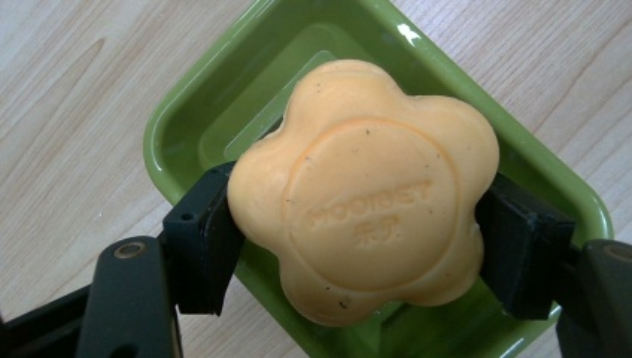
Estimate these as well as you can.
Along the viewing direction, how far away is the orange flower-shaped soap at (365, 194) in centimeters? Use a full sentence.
The camera depth at the orange flower-shaped soap at (365, 194) is 6.2 cm.
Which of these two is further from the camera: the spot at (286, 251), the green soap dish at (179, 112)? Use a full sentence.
Of the spot at (286, 251) and the green soap dish at (179, 112), the camera is farther from the green soap dish at (179, 112).
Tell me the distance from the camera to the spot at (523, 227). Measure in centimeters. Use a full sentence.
The spot at (523, 227) has a depth from the camera of 6.7 cm.
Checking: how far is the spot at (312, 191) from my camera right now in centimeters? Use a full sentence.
From the lens, the spot at (312, 191) is about 6.2 cm away.
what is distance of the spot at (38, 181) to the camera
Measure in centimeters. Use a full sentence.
From where the picture was taken, the spot at (38, 181) is about 14.8 cm away.
